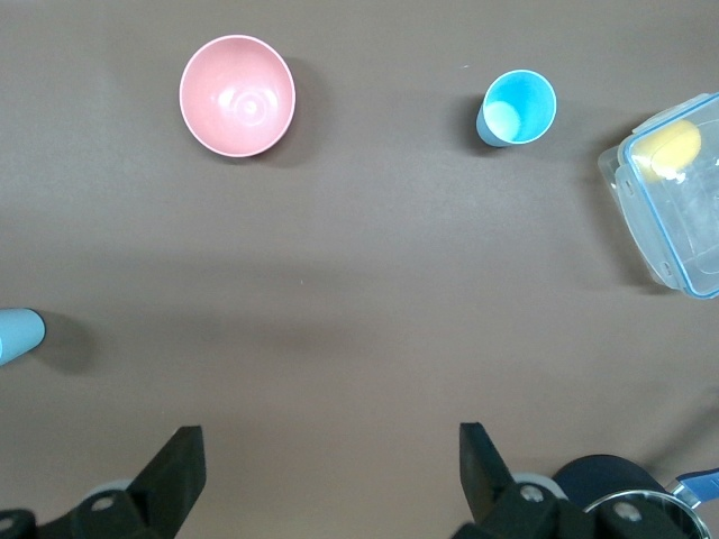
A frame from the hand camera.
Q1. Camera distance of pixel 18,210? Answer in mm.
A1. about 571 mm

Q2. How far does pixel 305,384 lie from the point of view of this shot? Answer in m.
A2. about 0.58 m

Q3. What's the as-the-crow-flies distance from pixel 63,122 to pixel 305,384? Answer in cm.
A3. about 46 cm

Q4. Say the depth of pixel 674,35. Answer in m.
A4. about 0.51 m

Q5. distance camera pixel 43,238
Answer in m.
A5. about 0.57 m

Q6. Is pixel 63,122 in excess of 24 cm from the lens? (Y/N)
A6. Y

